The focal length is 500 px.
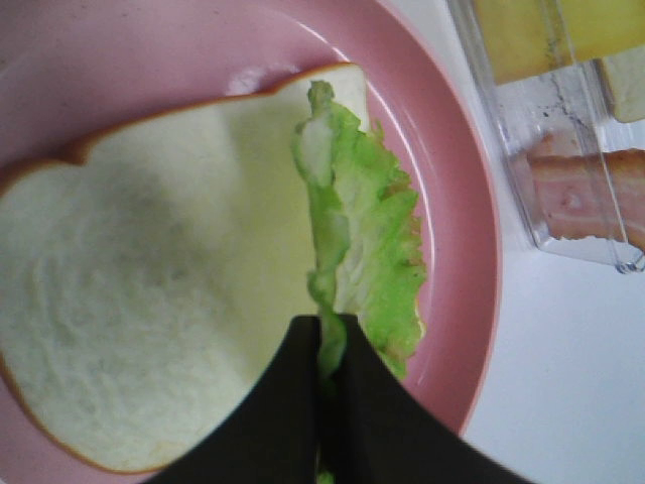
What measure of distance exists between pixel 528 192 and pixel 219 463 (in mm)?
230

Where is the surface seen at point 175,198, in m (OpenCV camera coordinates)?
(-0.040, -0.006, 0.138)

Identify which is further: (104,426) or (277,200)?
(277,200)

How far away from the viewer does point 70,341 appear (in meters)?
0.13

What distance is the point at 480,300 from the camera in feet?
0.69

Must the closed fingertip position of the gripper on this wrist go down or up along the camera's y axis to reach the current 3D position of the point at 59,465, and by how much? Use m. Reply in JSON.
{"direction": "down", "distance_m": 0.038}

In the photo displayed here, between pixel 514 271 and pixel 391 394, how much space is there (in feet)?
0.67

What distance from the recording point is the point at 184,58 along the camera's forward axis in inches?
6.34

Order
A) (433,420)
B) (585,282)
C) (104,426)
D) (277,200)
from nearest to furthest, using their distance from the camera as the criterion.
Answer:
1. (433,420)
2. (104,426)
3. (277,200)
4. (585,282)

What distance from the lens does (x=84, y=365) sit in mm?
129

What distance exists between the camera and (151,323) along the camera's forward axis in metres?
0.14

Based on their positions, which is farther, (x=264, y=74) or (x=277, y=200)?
(x=264, y=74)

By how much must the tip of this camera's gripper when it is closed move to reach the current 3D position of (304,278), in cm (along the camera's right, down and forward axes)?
(-0.5, -1.3, 3.9)

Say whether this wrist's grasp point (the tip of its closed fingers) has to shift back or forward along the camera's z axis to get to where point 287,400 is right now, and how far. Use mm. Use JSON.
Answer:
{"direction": "back", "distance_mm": 40}

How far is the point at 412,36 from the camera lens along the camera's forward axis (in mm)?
178

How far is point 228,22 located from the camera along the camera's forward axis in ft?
0.54

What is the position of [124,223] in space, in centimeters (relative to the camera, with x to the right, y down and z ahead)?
(-5.2, 0.1, 13.2)

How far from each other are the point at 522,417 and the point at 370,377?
222 mm

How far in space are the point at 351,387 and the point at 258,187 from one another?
0.08m

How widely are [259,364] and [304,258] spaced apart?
0.04 metres

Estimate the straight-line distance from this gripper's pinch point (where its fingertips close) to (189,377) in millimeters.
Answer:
46

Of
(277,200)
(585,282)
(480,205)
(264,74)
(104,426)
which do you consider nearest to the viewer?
(104,426)

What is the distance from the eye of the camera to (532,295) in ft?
0.90

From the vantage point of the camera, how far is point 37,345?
0.406ft

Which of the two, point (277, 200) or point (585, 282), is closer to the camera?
point (277, 200)

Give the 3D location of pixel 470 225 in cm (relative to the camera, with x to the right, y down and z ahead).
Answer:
(6.3, 0.2, 20.9)

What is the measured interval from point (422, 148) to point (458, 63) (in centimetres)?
6.3
